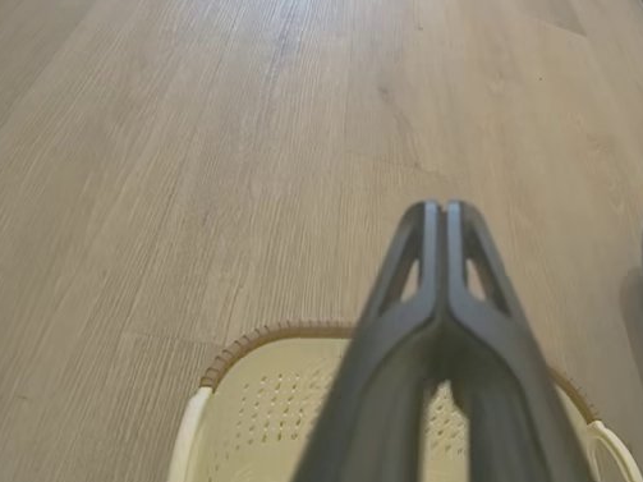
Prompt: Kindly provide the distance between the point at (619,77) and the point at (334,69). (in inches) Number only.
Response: 25.5

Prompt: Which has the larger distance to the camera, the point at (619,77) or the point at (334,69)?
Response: point at (619,77)

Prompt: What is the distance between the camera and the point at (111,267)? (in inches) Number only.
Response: 25.8

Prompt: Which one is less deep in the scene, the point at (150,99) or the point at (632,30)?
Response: point at (150,99)

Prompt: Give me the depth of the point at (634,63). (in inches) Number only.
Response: 49.7

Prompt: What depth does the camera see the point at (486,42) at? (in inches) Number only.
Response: 45.1

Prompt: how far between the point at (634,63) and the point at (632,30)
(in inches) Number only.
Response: 7.7

